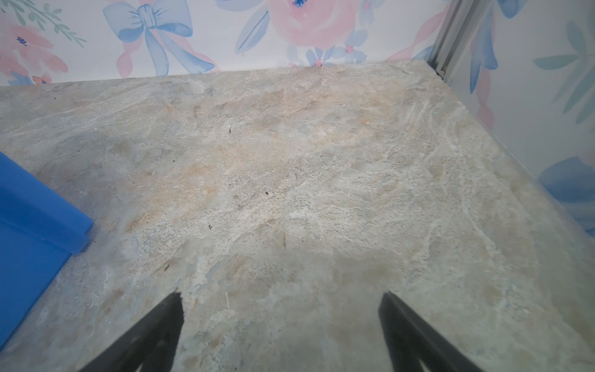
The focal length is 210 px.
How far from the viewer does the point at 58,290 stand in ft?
0.544

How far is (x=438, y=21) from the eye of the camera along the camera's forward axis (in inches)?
13.69

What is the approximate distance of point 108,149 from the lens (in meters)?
0.267

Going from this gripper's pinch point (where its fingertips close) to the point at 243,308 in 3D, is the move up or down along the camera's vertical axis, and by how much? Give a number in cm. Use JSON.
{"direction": "down", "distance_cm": 3.3}

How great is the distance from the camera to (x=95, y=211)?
0.209m

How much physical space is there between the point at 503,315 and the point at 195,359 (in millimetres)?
203

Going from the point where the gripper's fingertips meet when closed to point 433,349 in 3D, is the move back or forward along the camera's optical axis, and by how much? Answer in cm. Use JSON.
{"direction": "back", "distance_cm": 3.1}

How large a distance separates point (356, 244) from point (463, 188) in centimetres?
12.1

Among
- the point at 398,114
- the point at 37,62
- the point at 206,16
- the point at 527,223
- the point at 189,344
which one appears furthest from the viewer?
the point at 37,62

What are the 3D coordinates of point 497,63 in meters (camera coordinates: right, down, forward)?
(0.301, -0.160, 0.294)

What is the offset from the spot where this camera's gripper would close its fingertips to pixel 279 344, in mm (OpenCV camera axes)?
(-1, 47, 42)

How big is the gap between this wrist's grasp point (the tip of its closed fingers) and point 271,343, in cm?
6.4

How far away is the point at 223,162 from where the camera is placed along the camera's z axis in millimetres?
237

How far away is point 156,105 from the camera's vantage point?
0.321m

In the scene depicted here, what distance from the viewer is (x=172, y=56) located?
15.26 inches

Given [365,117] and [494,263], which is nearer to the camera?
[494,263]

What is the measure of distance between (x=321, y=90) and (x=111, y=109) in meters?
0.323

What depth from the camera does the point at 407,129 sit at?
25.0 cm

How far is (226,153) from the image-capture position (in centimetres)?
24.6

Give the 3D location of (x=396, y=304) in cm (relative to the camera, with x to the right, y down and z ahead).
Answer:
(4.5, 4.5, 8.3)

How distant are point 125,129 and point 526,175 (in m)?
0.466

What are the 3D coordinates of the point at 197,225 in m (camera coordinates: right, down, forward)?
(-0.079, 0.035, 0.193)

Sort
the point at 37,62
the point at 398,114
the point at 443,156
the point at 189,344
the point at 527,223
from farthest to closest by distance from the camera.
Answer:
the point at 37,62
the point at 398,114
the point at 443,156
the point at 527,223
the point at 189,344

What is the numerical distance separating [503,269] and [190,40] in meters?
0.491

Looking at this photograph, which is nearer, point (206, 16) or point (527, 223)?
point (527, 223)

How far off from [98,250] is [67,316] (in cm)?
4.8
